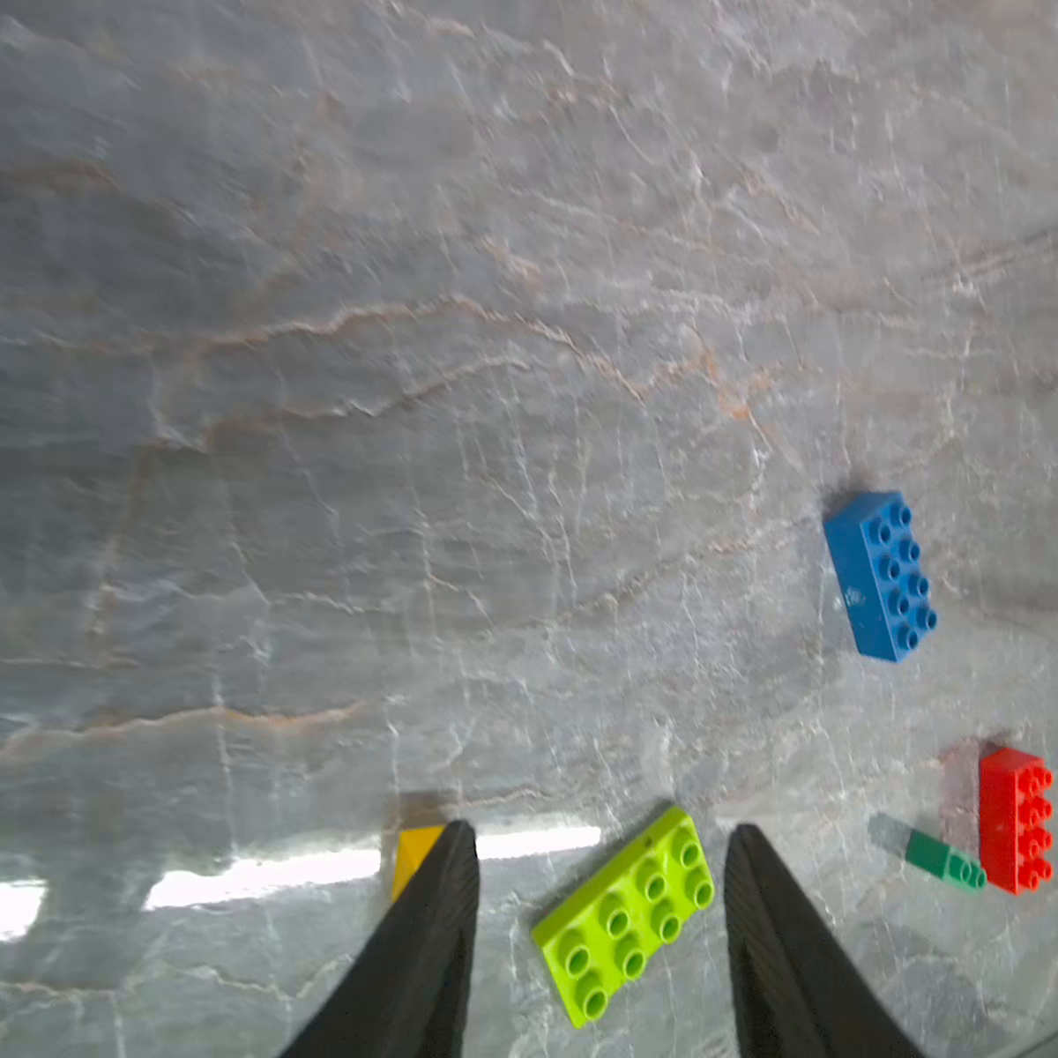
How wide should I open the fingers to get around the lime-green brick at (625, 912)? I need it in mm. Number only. 35
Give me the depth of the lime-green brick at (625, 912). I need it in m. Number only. 0.192
